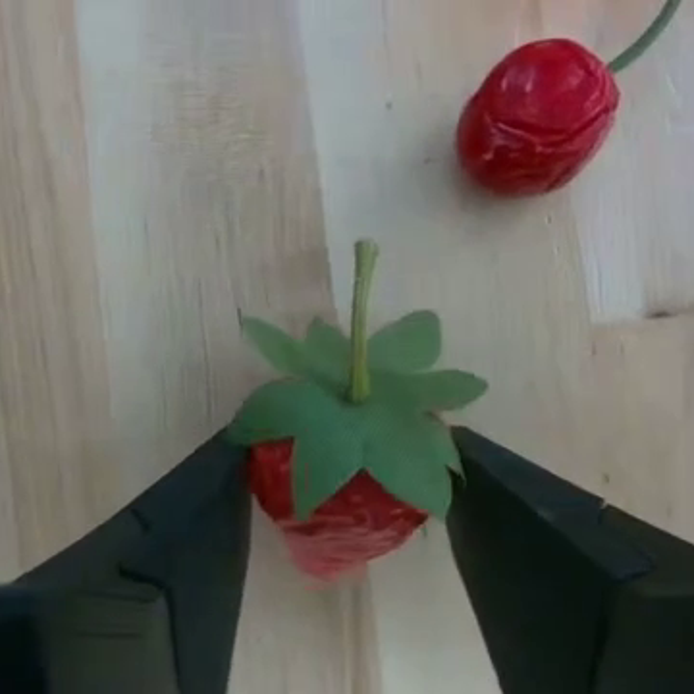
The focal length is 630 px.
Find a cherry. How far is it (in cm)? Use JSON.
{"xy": [536, 116], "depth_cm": 10.0}
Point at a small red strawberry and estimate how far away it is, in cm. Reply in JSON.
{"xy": [344, 517], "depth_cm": 9.4}
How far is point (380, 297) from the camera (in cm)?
12.0
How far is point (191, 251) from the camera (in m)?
0.125
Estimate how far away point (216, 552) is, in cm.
7.3
